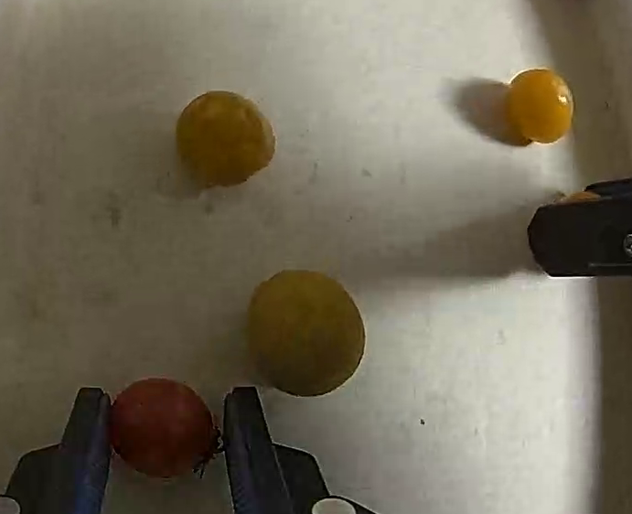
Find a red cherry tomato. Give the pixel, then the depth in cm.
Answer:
(160, 423), 10.8 cm

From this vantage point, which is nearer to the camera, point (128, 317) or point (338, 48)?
point (128, 317)

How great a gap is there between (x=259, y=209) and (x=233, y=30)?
5.4 cm

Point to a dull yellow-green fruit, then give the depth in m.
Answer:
(306,334), 0.118 m

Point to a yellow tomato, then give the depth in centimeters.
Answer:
(221, 140), 12.4 centimeters

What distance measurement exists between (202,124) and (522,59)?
11.4cm

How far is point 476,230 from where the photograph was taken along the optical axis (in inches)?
6.02

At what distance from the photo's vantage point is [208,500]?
4.80 inches

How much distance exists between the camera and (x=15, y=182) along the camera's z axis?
125mm

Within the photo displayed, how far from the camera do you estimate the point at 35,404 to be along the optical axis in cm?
11.7

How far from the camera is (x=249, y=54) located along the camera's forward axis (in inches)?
5.87

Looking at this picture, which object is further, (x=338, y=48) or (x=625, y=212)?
(x=338, y=48)

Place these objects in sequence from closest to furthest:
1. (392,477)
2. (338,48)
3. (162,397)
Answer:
(162,397)
(392,477)
(338,48)

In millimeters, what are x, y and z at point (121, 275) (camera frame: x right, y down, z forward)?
(-46, 5, 128)

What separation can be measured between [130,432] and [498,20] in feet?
0.550

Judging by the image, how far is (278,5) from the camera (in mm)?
155

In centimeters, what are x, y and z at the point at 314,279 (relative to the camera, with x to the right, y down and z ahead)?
(0.0, 0.5, 12.3)

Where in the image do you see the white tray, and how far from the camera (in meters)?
(18,17), 0.124 meters

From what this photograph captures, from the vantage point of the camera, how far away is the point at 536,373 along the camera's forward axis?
149 mm

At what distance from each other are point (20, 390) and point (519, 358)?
12.9cm

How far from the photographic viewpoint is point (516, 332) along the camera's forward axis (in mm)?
150
